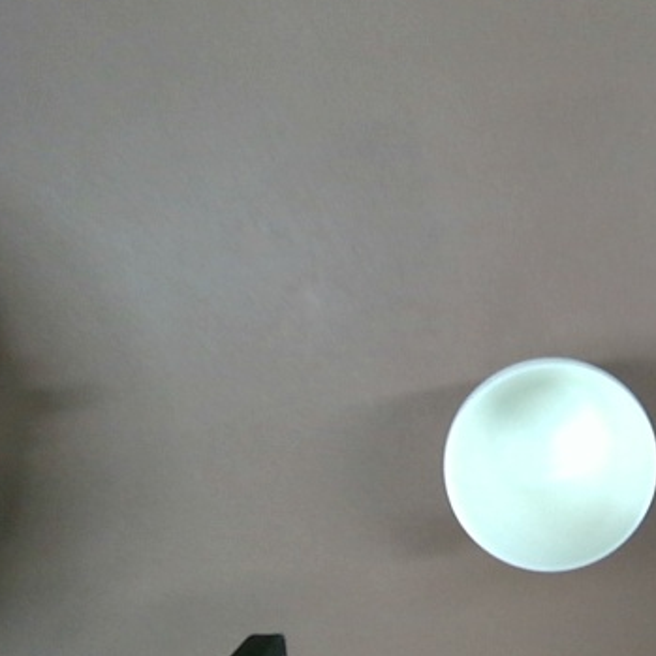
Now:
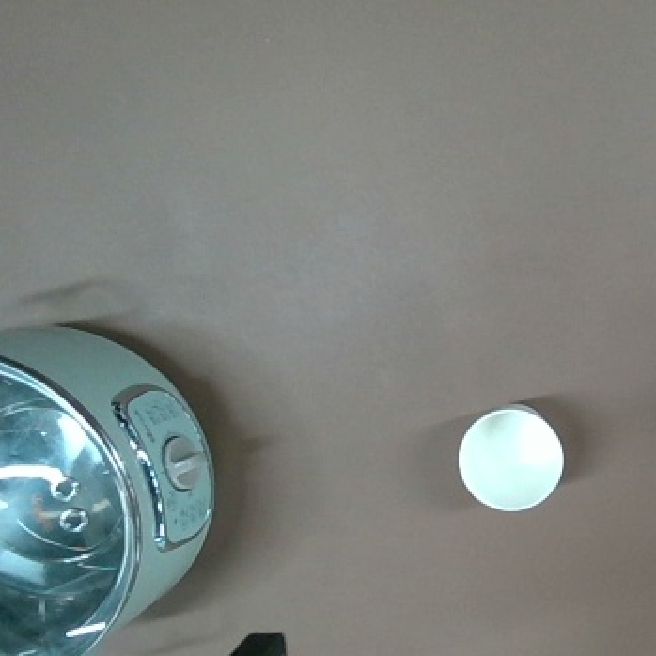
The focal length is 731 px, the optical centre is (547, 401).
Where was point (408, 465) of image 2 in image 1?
[343, 466]
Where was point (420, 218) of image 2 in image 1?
[415, 7]
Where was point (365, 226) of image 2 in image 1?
[310, 7]
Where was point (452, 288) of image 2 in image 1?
[460, 144]
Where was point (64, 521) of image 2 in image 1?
out of view
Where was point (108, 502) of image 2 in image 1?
out of view
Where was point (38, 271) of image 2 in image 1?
out of view
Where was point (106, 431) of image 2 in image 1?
out of view
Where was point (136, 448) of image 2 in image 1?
out of view
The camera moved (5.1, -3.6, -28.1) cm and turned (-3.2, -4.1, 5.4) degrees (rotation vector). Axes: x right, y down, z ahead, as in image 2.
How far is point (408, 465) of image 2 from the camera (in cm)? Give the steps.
Match in image 1: (343, 466)
Lens distortion: small
Corrected for the turn = (343, 466) rotated by (3.2, 4.1, -5.4) degrees = (404, 440)
Parallax in y = 440 − 465 = -25 px
Pixels from centre = 440 − 401 = 39 px
Depth = (focal length × move down − pixels from centre × move ahead) ÷ parallax = (731 × (-3.6) − 39 × (-28.1)) ÷ (-25) = (-2631.6 − (-1095.9)) ÷ (-25) = -1535.7 ÷ (-25) = 61.4 cm
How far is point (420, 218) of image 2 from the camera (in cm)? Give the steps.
Match in image 1: (415, 7)
Lens distortion: small
Corrected for the turn = (415, 7) rotated by (3.2, 4.1, -5.4) degrees = (426, -30)
Parallax in y = -30 − 218 = -248 px
Pixels from centre = -30 − 401 = -431 px
Depth = (focal length × move down − pixels from centre × move ahead) ÷ parallax = (731 × (-3.6) − (-431) × (-28.1)) ÷ (-248) = (-2631.6 − 12111.1) ÷ (-248) = -14742.7 ÷ (-248) = 59.4 cm
